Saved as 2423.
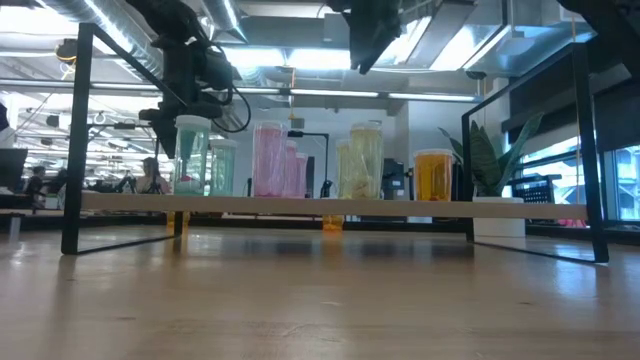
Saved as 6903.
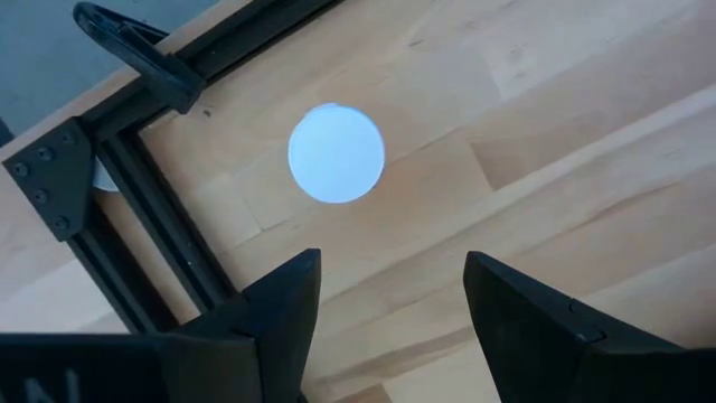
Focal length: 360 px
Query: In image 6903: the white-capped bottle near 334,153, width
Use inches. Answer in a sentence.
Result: The white-capped bottle near 334,153 is roughly 1.8 inches across.
